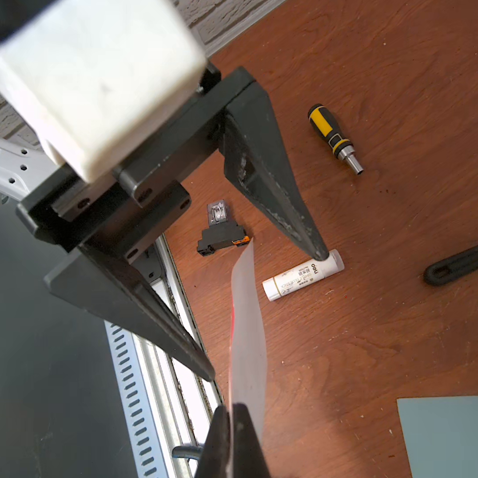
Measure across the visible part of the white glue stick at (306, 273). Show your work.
Real size ≈ 9.7 cm
Edges: (265, 292), (341, 258)
Size in the image = √((341 - 265)² + (292 - 258)²) = 83 px
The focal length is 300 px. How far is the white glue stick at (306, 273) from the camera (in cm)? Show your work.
Depth = focal length · real size / size in the image = 300 · 9.7 / 83 = 35.1 cm
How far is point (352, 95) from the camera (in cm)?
44.1
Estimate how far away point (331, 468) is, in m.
0.31
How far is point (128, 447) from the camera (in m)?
0.39
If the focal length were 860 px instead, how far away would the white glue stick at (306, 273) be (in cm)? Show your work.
Depth = focal length · real size / size in the image = 860 · 9.7 / 83 = 100.5 cm
